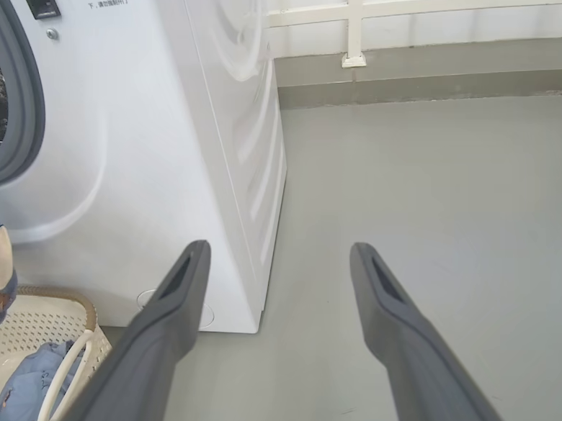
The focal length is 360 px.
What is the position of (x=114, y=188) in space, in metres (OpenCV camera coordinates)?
(-0.162, -0.021, 0.338)

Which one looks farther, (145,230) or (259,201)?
(259,201)

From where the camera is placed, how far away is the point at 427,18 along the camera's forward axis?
3.370 ft

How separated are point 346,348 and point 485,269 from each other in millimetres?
251

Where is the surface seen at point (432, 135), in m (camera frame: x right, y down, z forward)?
(0.357, -0.176, 0.838)

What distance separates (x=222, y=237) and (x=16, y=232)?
27.4cm

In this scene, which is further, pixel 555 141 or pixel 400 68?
pixel 400 68

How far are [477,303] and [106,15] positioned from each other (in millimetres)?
558

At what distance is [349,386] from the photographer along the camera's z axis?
0.458m

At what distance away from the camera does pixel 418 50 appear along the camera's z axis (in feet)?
3.509

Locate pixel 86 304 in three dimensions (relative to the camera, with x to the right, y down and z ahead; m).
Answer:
(-0.245, 0.118, 0.440)

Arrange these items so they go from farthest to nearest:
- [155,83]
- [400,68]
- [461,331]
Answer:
[400,68]
[461,331]
[155,83]

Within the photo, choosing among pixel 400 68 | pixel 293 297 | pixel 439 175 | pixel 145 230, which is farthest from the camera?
pixel 400 68

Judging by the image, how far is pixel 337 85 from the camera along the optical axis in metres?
0.969

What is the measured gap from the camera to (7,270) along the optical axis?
311mm

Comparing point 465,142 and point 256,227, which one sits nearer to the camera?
point 256,227

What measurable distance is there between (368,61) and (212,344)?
35.92 inches

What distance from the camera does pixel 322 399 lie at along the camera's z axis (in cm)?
45.1

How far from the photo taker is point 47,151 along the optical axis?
1.120 ft

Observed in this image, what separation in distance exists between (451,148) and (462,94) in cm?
25.3

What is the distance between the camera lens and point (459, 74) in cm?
91.6

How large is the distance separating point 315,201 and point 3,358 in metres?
0.597

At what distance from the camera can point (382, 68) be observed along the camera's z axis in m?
1.002
